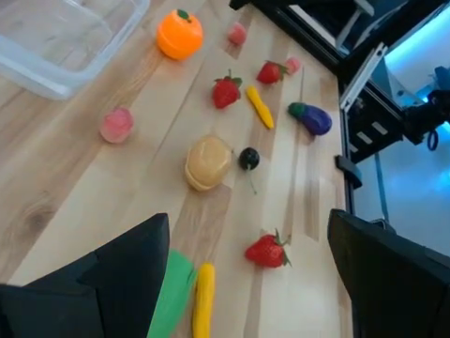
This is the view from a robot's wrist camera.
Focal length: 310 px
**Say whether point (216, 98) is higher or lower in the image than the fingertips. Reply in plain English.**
Point (216, 98) is higher in the image.

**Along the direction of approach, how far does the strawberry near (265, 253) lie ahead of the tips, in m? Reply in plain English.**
Measured along the approach axis, the fingertips are short of the strawberry near (265, 253) by 0.146 meters.

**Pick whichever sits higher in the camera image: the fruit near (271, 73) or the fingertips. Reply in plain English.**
In the camera image, the fruit near (271, 73) appears higher than the fingertips.

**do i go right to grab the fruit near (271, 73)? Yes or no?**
yes

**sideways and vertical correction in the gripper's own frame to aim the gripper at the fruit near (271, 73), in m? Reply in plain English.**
The in-plane displacement from the gripper axis to the fruit near (271, 73) amounts to 0.067 meters to the right and 0.039 meters up.

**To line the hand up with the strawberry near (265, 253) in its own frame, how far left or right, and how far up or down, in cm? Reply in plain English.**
The alignment correction needed for the strawberry near (265, 253) in the end effector's frame is 3.3 centimeters to the right and 11.3 centimeters down.

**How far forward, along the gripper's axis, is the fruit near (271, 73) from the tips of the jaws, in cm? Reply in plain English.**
Ignoring sideways offset, the fruit near (271, 73) is ahead of the fingertips along the gripper's pointing direction by 38.9 centimeters.

